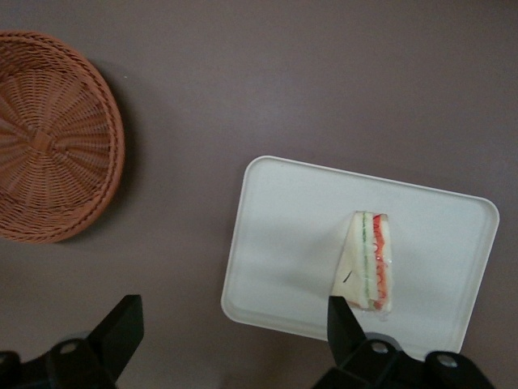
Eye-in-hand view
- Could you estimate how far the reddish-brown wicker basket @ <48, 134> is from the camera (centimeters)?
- 47.7 centimeters
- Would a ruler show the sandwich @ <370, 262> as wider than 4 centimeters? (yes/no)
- yes
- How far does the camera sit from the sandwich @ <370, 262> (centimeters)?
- 44.9 centimeters
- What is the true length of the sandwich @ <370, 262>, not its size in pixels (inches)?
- 5.6 inches
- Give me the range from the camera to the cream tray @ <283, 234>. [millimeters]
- 483 millimeters
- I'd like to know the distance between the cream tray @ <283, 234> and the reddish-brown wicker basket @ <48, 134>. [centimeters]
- 39.1 centimeters
